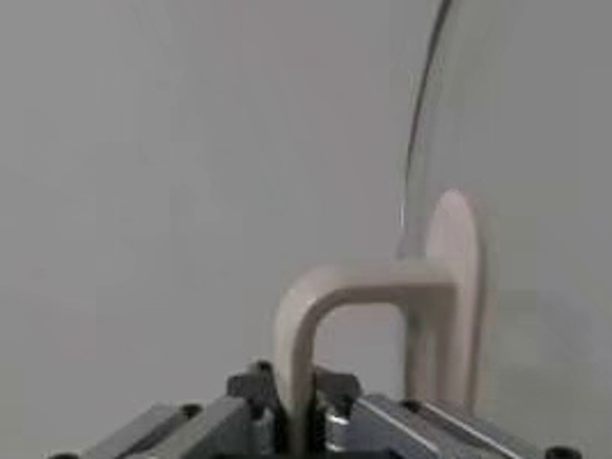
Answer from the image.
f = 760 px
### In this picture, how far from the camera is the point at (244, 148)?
24.3in

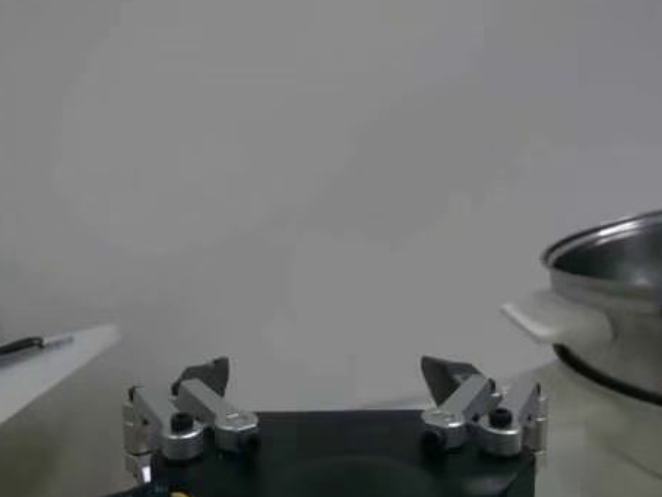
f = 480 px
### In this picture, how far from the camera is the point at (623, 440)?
12.7in

